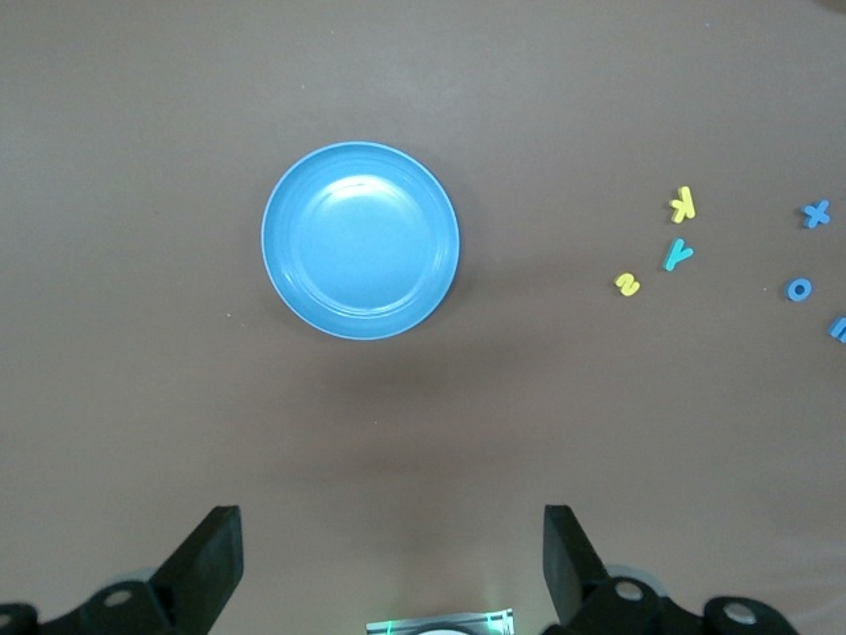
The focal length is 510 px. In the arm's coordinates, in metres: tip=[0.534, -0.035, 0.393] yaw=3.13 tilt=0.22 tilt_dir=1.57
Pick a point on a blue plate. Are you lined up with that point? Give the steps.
Blue plate: at (360, 228)
Where the gripper would land: (415, 269)
Error right in the picture: about -0.056 m
Error up in the picture: about 0.043 m
Picture right, in the arm's axes = (cos(yaw), sin(yaw)) = (cos(3.13), sin(3.13)) = (-1.000, 0.012)
Picture up, in the arm's axes = (-sin(yaw), cos(yaw)) = (-0.012, -1.000)
Move = error right * picture right + error up * picture up = -0.056 * (-1.000, 0.012) + 0.043 * (-0.012, -1.000) = (0.055, -0.044) m
New position = tip + move = (0.534, -0.035) + (0.055, -0.044) = (0.589, -0.079) m
Length of the move = sqrt(0.055^2 + (-0.044)^2) = 0.070 m
Lined up (within 0.02 m)? 0.070 >= 0.02, so no
